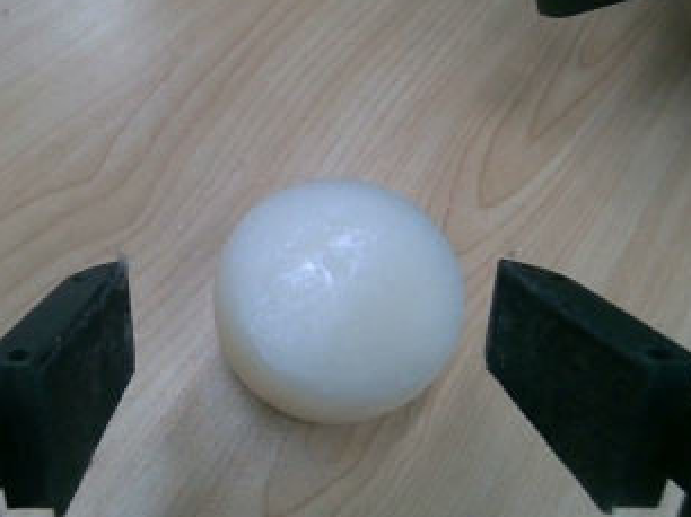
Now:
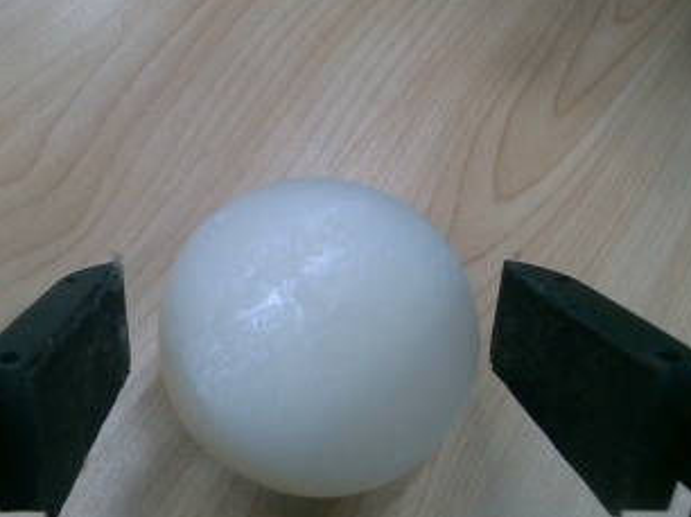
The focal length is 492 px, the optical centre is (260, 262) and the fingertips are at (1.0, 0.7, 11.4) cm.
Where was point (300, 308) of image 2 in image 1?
[327, 272]
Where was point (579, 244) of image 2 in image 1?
[548, 243]
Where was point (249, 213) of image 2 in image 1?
[286, 203]
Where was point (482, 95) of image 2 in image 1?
[469, 123]
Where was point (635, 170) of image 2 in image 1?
[595, 185]
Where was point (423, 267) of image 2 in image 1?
[422, 244]
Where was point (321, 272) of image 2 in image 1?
[344, 246]
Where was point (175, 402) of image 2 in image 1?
[229, 345]
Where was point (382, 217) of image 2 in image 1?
[391, 208]
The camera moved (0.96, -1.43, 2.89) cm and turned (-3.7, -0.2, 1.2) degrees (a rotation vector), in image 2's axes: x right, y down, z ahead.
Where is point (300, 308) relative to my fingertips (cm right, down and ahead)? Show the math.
Same point in image 1: (327, 272)
Lens distortion: small
Without the rotation = (327, 272) rotated by (3.7, 0.2, -1.2) degrees = (329, 239)
Disparity in y = 239 - 308 = -69 px
Pixels from centre = 239 - 262 = -23 px
Depth = (focal length * move down - pixels from centre * move ahead) / disparity = (492 * (-1.43) - (-23) * 2.89) / (-69) = (-703.56 - (-66.47)) / (-69) = -637.09 / (-69) = 9.2 cm
Right of the camera = (x - centre x) * depth / focal length = (300 - 260) * 9.2 / 492 = 0.7 cm
Down from the camera = (y - centre y) * depth / focal length = (308 - 262) * 9.2 / 492 = 0.9 cm
Offset = (right, down, depth) - fingertips = (0.7, 0.9, 9.2) - (1.0, 0.7, 11.4) = (-0.3, 0.2, -2.2) cm
Would the fingertips close on that exact spot? yes
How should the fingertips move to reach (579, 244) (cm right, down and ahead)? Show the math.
Same point in image 1: (548, 243)
Lens distortion: small
Without the rotation = (548, 243) rotated by (3.7, 0.2, -1.2) degrees = (551, 205)
Disparity in y = 205 - 244 = -39 px
Pixels from centre = 205 - 262 = -57 px
Depth = (focal length * move down - pixels from centre * move ahead) / disparity = (492 * (-1.43) - (-57) * 2.89) / (-39) = (-703.56 - (-164.73)) / (-39) = -538.83 / (-39) = 13.8 cm
Right of the camera = (x - centre x) * depth / focal length = (579 - 260) * 13.8 / 492 = 8.9 cm
Down from the camera = (y - centre y) * depth / focal length = (244 - 262) * 13.8 / 492 = -0.5 cm
Offset = (right, down, depth) - fingertips = (8.9, -0.5, 13.8) - (1.0, 0.7, 11.4) = (7.9, -1.2, 2.4) cm
Would the fingertips close on that exact spot? no
